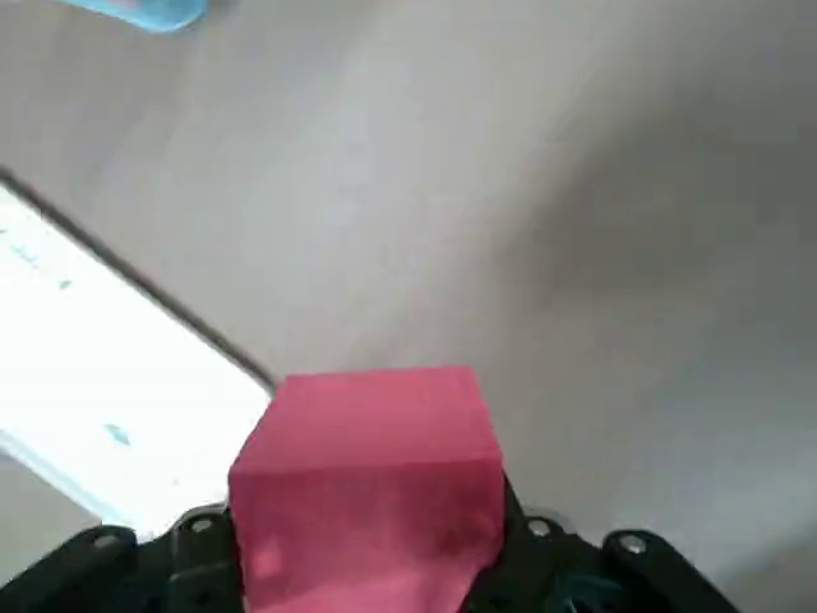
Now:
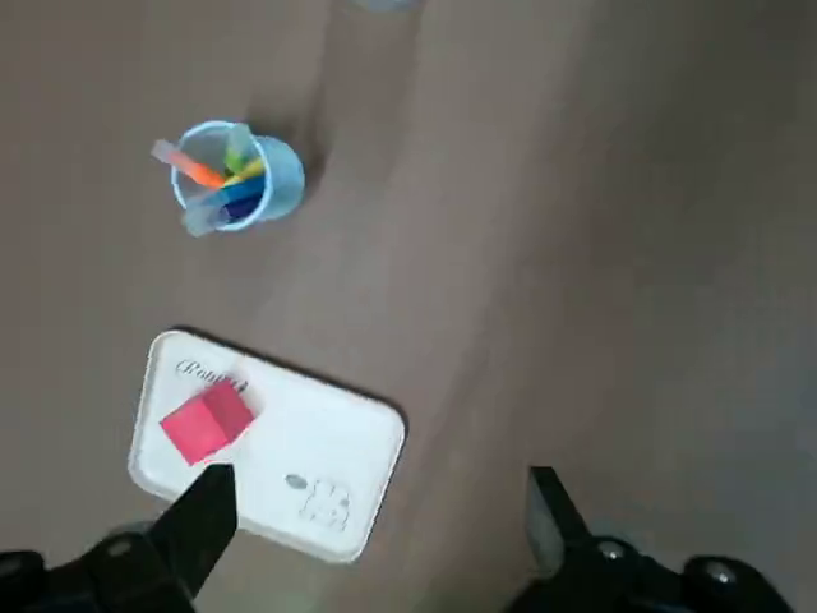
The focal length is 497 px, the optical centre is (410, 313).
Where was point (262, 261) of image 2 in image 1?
[129, 98]
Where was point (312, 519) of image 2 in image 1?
[136, 494]
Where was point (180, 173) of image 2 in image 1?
out of view
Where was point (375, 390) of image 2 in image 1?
[261, 361]
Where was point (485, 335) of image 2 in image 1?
[449, 340]
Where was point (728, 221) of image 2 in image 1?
out of view
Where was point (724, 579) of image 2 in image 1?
on the gripper
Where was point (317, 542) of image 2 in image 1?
[137, 523]
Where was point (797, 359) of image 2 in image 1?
out of view
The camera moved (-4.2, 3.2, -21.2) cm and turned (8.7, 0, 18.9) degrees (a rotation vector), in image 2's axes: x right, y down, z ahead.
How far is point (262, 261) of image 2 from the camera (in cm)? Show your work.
Match in image 1: (129, 98)
Lens distortion: small
Corrected for the turn = (129, 98) rotated by (-8.7, 0, -18.9) degrees = (99, 278)
Parallax in x = 99 - 262 = -163 px
Pixels from centre = 99 - 410 = -311 px
Depth = (focal length * move right - pixels from centre * move ahead) / parallax = (497 * (-4.2) - (-311) * (-21.2)) / (-163) = (-2087.4 - 6593.2) / (-163) = -8680.6 / (-163) = 53.3 cm
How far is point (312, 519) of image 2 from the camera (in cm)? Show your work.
Match in image 1: (136, 494)
Lens distortion: small
Corrected for the turn = (136, 494) rotated by (-8.7, 0, -18.9) degrees = (205, 673)
Parallax in y = 673 - 519 = 154 px
Pixels from centre = 673 - 313 = 360 px
Depth = (focal length * move down - pixels from centre * move ahead) / parallax = (497 * 3.2 - 360 * (-21.2)) / 154 = (1590.4 - (-7632)) / 154 = 9222.4 / 154 = 59.9 cm
